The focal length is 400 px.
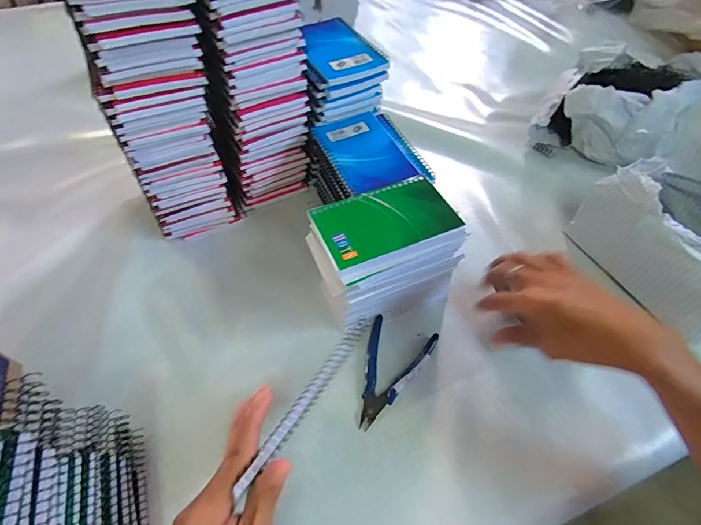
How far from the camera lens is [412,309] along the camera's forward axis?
1.530 ft

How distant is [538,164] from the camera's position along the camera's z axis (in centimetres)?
62.4

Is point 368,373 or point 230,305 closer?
point 368,373

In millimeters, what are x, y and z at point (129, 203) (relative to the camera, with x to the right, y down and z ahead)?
(-310, -83, 568)

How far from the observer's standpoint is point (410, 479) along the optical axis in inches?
14.36

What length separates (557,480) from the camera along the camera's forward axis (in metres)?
0.363

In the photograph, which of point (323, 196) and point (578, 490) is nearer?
point (578, 490)

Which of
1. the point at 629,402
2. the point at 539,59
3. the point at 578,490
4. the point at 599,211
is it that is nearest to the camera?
the point at 578,490

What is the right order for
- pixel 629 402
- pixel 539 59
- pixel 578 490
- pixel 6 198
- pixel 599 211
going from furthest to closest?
pixel 539 59 → pixel 6 198 → pixel 599 211 → pixel 629 402 → pixel 578 490

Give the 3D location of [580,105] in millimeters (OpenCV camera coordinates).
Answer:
(317, -216, 562)

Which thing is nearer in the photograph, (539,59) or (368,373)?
(368,373)

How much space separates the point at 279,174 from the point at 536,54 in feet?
1.973

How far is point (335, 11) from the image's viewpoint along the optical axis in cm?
89.1

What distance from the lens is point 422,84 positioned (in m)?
0.767

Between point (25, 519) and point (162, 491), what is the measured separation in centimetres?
13.7

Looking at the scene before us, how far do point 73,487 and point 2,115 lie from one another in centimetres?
69.4

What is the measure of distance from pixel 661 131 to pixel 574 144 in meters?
0.108

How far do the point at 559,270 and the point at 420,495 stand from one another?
0.233m

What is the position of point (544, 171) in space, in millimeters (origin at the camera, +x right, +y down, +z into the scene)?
(292, -137, 614)

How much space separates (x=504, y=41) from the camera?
85.1 centimetres

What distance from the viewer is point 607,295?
1.016ft

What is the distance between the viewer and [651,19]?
882mm

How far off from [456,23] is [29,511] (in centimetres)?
107.2
